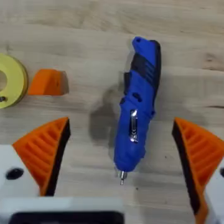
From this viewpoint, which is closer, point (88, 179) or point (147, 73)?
point (147, 73)

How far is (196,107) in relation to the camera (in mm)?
370

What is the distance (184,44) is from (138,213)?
0.29 meters

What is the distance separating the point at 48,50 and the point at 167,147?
0.25 metres

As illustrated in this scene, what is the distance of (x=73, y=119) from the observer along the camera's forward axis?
378 mm

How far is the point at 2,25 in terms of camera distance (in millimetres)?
371

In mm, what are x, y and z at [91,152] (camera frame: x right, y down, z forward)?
(-34, 68, 381)

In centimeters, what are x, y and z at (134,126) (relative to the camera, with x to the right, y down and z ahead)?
(3.3, 2.0, 33.2)

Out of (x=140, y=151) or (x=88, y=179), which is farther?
(x=88, y=179)

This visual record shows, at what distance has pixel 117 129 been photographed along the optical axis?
376 millimetres

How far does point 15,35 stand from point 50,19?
63 millimetres

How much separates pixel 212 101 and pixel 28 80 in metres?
0.30

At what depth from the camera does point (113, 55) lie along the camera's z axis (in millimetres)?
369

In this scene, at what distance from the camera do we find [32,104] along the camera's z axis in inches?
14.90

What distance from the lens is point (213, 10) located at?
14.10 inches

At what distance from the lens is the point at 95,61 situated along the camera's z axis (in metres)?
0.37
